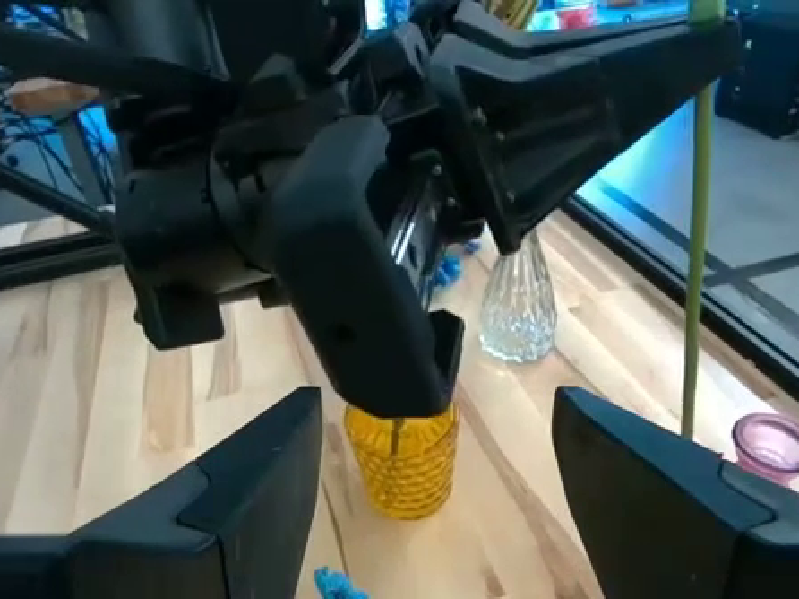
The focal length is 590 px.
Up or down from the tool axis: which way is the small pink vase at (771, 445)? Down
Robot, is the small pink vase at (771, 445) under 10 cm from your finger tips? No
